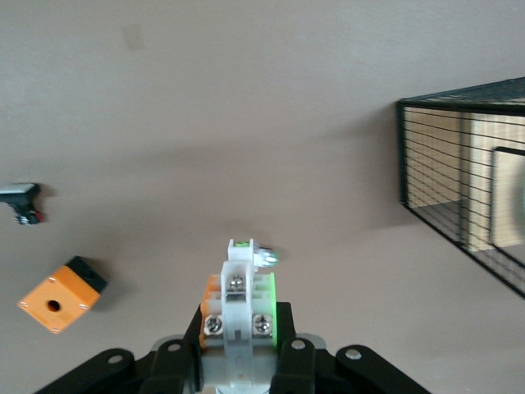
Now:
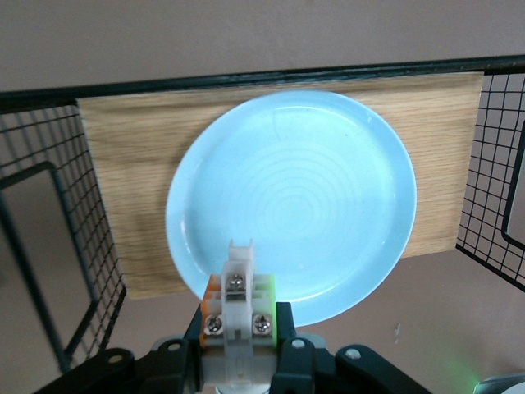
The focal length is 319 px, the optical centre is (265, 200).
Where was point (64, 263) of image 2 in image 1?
[330, 242]
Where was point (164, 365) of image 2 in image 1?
on the gripper
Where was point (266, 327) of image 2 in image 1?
moved
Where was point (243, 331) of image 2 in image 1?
moved
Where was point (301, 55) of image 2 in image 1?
out of view
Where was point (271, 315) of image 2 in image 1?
moved
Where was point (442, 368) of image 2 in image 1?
out of view
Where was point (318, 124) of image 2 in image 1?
out of view
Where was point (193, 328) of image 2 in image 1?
on the gripper
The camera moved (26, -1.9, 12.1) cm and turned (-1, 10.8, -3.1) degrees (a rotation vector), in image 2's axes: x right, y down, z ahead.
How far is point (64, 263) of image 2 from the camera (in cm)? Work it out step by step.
Match in image 1: (330, 242)
Lens distortion: small
Corrected for the turn = (330, 242) rotated by (1, -10.8, 3.1) degrees = (267, 237)
Shift in x = 267 - 64 = 203 px
Pixels from centre = 267 - 265 = 2 px
Depth = (focal length × move right - pixels from centre × move ahead) / shift = (319 × 26 - 2 × 12.1) / 203 = (8294 - 24.2) / 203 = 8269.8 / 203 = 40.7 cm
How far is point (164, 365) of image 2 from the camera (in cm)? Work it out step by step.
Match in image 1: it moves with the camera, so can't triangulate
Depth by eye ≈ 10.3 cm
